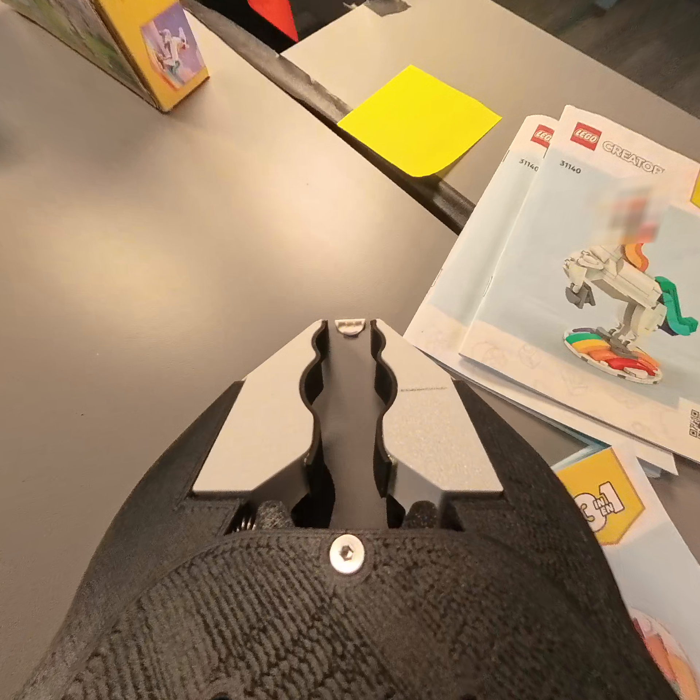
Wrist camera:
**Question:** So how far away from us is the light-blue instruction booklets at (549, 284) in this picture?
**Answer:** 15.1 cm

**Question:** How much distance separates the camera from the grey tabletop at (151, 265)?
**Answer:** 16.9 cm

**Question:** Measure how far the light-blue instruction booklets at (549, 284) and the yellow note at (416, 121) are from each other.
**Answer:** 13.8 cm

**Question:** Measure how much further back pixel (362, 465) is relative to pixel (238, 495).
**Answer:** 7.3 cm

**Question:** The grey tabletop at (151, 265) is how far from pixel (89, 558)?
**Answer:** 14.5 cm

